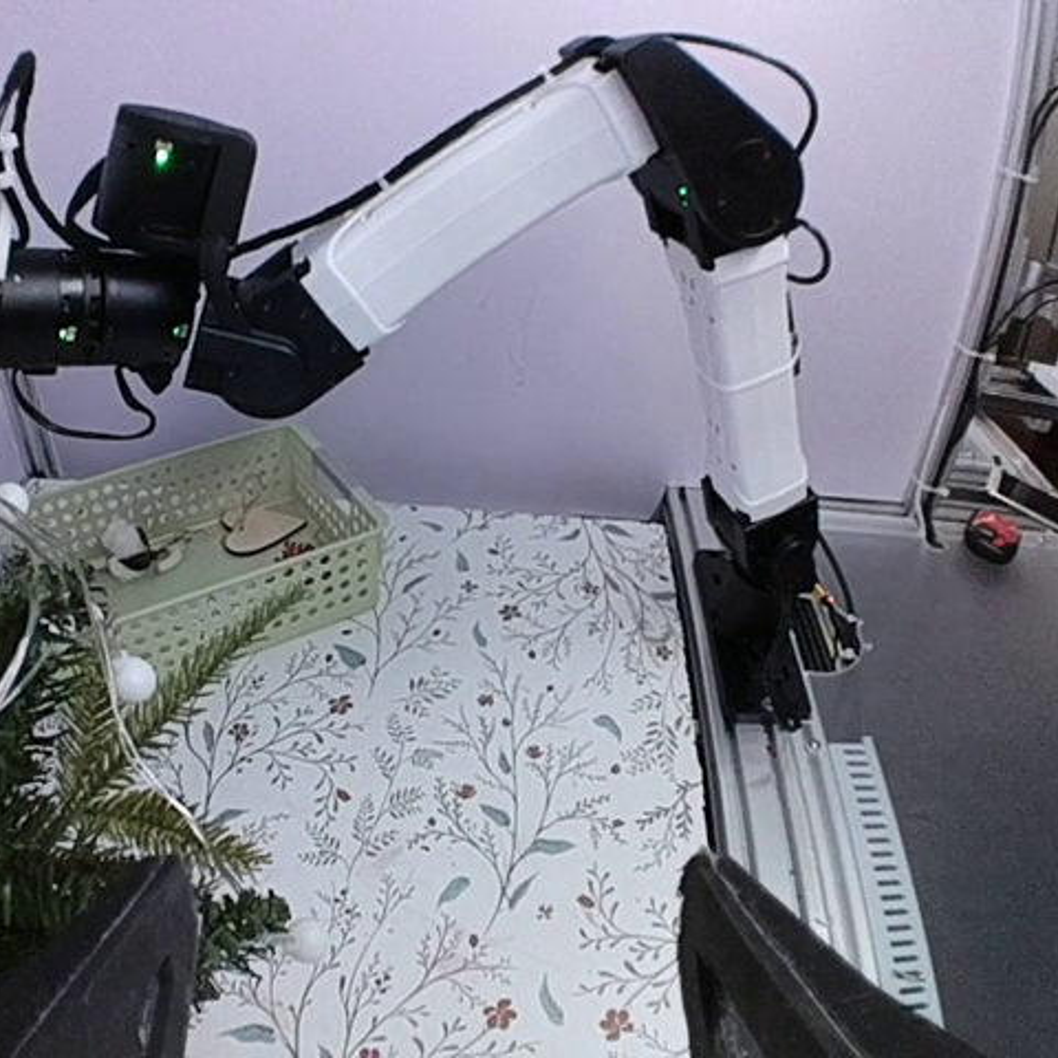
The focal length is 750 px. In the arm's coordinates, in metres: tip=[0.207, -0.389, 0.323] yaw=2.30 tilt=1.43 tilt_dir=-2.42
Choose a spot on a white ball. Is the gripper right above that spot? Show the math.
White ball: pixel (135, 677)
Where the gripper would land: below the image
Gap right in the image: about -0.095 m
Gap up in the image: about 0.108 m
Image right, in the arm's axes = (cos(yaw), sin(yaw)) = (cos(2.30), sin(2.30)) = (-0.666, 0.746)
Image up, in the arm's axes = (-sin(yaw), cos(yaw)) = (-0.746, -0.666)
Move = gap right * image right + gap up * image up = -0.095 * (-0.666, 0.746) + 0.108 * (-0.746, -0.666) = (-0.017, -0.143) m
New position = tip + move = (0.207, -0.389) + (-0.017, -0.143) = (0.190, -0.532) m
Distance to move = sqrt((-0.017)^2 + (-0.143)^2) = 0.144 m
Lined up (within 0.02 m)? 0.144 >= 0.02, so no
